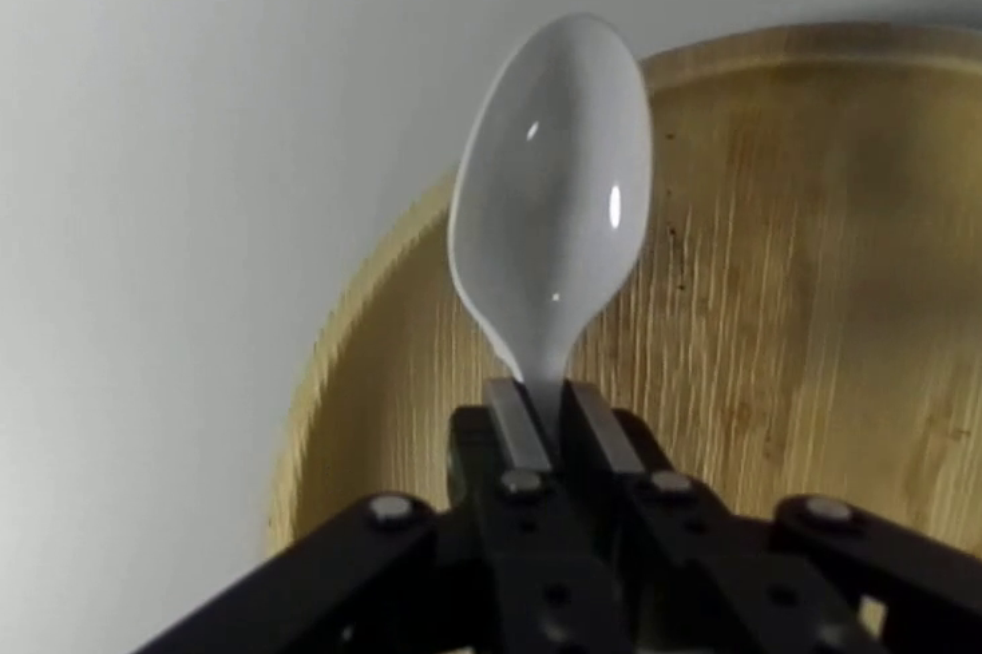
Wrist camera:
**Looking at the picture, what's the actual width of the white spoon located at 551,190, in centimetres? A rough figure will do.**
Maybe 4 cm.

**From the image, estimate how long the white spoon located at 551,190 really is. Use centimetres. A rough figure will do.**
It measures roughly 6 cm.

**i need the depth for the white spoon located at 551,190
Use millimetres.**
169 mm from the camera.

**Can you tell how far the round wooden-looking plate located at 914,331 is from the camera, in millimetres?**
Estimated at 227 mm.

